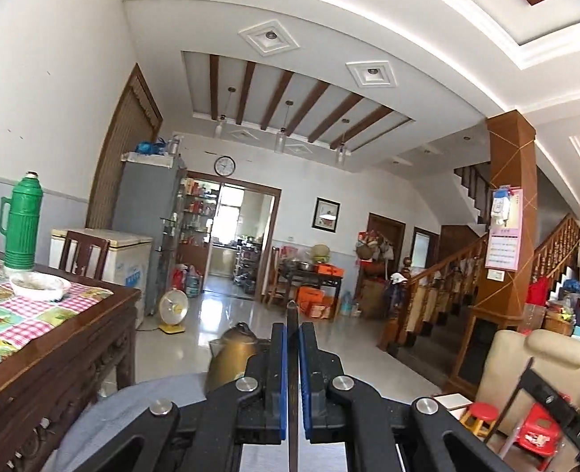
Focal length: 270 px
> At which pixel can you see a brass kettle, and how far away, in metres? Write can't see it for anything that's not in the picture.
(235, 355), 0.61 m
> What's the depth of the point at (451, 86) in this frame (metres)? Use a full sentence.
Along the camera's viewing axis, the point at (451, 86) is 1.77 m out.
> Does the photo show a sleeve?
No
> What's the length of the vector from the point at (138, 272) to the point at (342, 143) (metres)? Use a full sentence.
The actual distance between the point at (138, 272) and the point at (342, 143) is close to 3.15 m.
